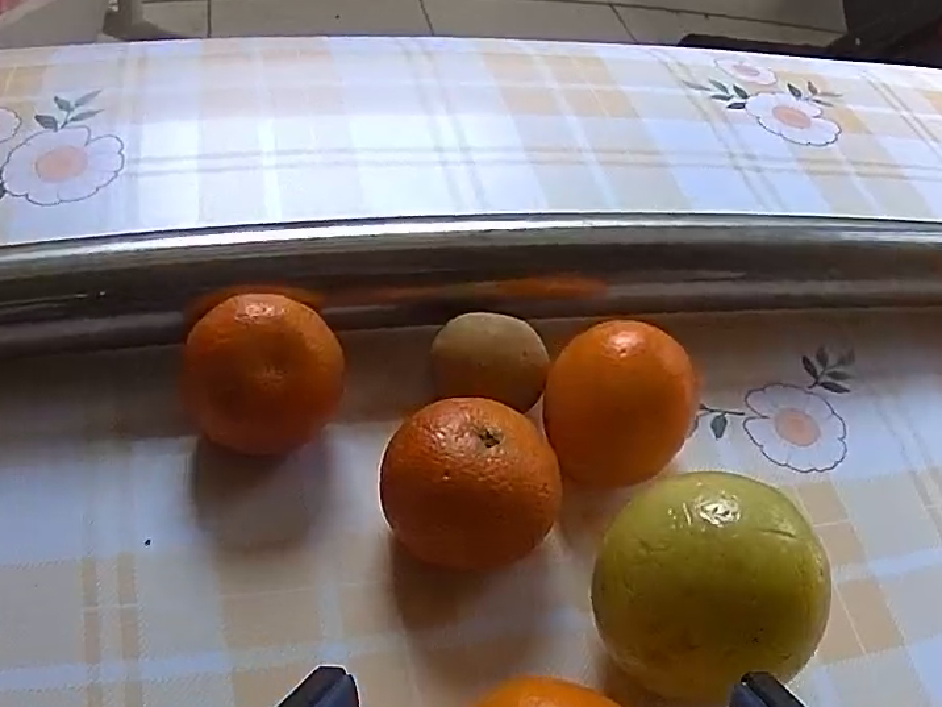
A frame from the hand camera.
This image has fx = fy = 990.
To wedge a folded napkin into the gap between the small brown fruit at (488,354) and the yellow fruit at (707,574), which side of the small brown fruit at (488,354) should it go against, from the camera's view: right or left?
right
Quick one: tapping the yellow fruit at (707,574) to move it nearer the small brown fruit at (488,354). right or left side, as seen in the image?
right
